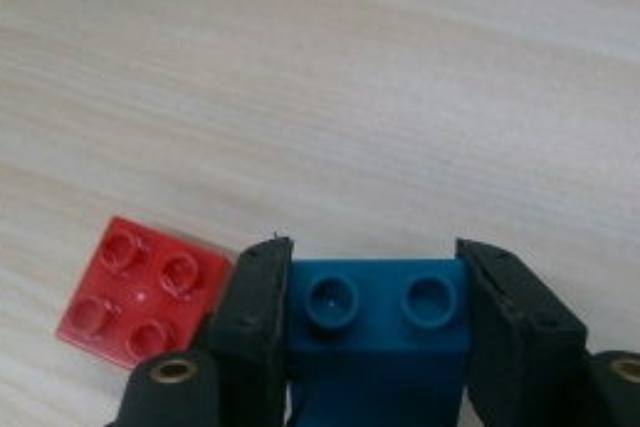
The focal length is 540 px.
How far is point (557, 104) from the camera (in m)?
0.146
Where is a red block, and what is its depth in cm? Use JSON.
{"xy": [156, 277], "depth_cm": 12.4}
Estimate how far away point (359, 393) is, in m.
0.092
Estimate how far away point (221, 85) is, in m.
0.159
